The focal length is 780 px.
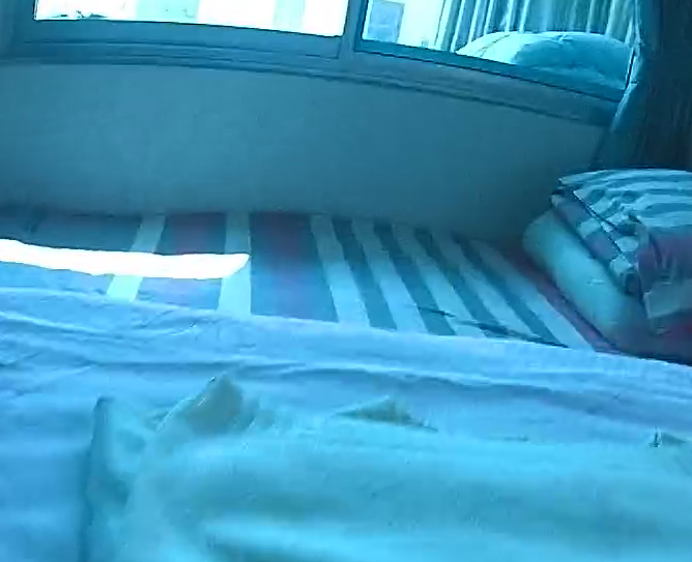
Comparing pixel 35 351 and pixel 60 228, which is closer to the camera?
pixel 35 351

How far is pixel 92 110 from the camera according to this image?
1.872 metres

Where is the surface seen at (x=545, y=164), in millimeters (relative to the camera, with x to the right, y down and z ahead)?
(536, -336, 2082)

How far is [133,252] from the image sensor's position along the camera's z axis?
1.642 meters

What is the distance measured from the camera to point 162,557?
0.815 ft

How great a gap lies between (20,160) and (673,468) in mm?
1853

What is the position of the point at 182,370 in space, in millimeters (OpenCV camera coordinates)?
(-86, 45, 404)

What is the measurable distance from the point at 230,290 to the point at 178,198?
2.070ft

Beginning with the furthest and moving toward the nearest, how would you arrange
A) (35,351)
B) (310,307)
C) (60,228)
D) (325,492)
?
(60,228)
(310,307)
(35,351)
(325,492)

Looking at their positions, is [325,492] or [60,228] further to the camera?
[60,228]

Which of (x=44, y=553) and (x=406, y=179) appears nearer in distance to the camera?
(x=44, y=553)

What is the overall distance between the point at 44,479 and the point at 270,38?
1781 millimetres

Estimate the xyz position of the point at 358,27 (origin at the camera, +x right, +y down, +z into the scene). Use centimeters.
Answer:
(2.5, -67.7, 198.1)

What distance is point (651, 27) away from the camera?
6.302 feet

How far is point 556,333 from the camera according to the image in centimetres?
144.5

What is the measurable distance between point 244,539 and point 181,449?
2.64 inches

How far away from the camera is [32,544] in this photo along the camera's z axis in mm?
252

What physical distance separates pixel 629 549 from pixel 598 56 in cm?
234.9

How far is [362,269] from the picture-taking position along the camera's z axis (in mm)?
1666

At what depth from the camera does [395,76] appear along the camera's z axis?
77.78 inches

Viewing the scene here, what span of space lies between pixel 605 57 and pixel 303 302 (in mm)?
1520

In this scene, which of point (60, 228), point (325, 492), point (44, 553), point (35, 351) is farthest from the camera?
point (60, 228)

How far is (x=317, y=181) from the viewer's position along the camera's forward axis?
2.012 meters
